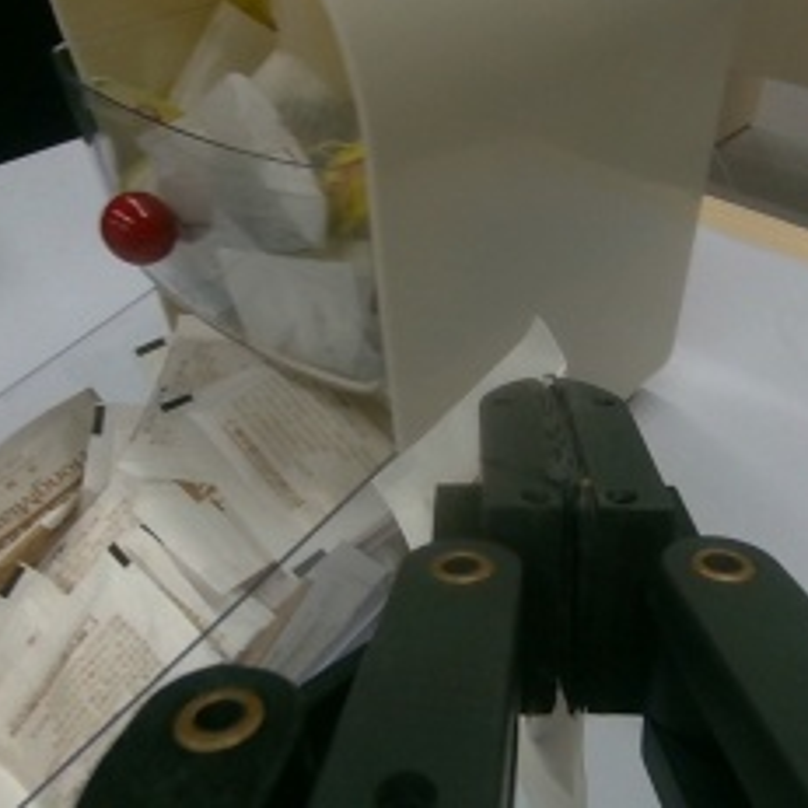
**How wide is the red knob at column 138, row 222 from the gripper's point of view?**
1.7 cm.

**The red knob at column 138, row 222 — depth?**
17.6 cm.

